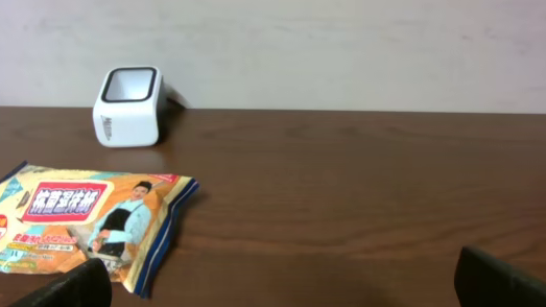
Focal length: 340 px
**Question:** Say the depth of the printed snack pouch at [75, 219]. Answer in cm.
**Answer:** 29.9 cm

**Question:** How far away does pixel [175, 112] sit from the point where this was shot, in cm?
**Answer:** 60.8 cm

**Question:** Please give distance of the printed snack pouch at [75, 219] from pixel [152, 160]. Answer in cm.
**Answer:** 17.4 cm

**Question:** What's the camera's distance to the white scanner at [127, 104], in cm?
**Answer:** 47.0 cm

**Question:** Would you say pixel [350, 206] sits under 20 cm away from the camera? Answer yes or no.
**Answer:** no

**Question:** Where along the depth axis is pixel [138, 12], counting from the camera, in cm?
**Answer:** 54.0 cm

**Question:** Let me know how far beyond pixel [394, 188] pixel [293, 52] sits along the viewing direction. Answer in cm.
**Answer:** 15.5 cm

